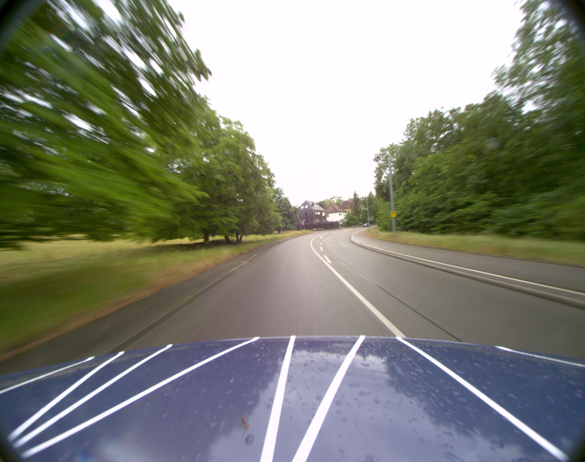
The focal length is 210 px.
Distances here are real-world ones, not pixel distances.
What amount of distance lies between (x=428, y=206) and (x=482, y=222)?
4997 millimetres

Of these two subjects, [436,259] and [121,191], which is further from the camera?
[436,259]

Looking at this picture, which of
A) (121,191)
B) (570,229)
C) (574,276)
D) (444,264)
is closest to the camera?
(121,191)

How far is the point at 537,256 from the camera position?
7321mm

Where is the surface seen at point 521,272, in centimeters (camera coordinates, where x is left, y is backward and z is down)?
(-706, -635, 120)

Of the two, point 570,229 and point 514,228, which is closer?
point 570,229

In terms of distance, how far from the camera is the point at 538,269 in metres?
6.57

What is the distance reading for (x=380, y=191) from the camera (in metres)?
49.7

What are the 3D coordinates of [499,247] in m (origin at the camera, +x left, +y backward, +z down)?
(-8.60, -8.60, 0.59)

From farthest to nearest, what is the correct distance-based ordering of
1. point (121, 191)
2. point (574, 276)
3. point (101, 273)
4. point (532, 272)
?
point (101, 273), point (532, 272), point (574, 276), point (121, 191)

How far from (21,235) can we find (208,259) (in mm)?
5701

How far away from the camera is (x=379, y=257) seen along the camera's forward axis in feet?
39.2

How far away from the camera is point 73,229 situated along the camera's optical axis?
8.07m

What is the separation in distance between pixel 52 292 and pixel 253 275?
5.55 metres

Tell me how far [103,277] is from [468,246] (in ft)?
52.1

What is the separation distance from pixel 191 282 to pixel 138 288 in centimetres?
161

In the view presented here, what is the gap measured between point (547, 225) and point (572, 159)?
6718mm

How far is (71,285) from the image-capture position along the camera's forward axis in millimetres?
6125

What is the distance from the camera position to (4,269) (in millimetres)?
9237

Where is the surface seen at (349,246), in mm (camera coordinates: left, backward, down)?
(-5168, -19077, 1240)

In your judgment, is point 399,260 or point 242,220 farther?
point 242,220

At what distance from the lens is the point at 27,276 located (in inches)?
354

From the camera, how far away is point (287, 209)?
54798 mm
